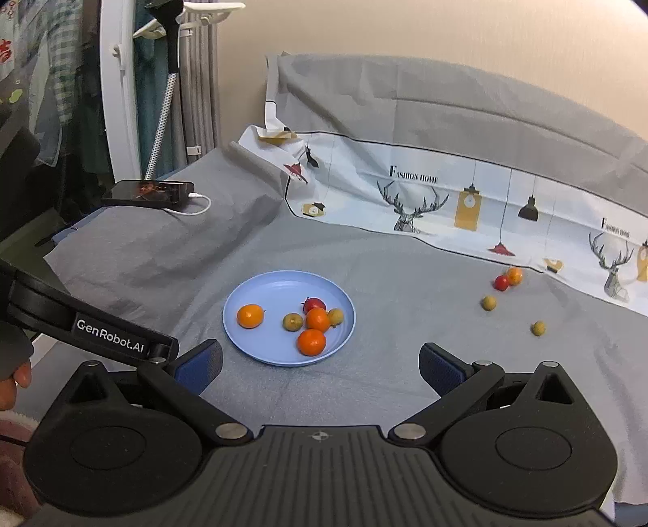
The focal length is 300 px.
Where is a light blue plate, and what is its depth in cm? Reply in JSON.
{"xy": [280, 291], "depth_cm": 48.9}
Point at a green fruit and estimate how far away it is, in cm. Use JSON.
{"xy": [293, 321], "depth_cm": 42.0}
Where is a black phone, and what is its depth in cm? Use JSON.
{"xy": [136, 193], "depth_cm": 41.0}
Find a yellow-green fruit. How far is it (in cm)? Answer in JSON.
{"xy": [489, 303], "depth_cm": 47.6}
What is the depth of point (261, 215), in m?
0.605
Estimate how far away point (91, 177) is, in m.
1.272
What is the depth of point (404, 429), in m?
0.058
